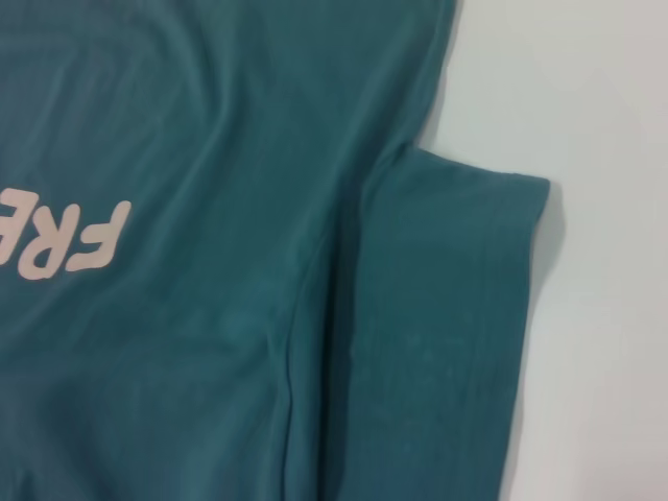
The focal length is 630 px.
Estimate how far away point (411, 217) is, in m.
0.318
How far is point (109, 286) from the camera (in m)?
0.352
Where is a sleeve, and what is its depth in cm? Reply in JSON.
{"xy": [423, 357], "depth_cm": 28.4}
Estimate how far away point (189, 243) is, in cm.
35.0
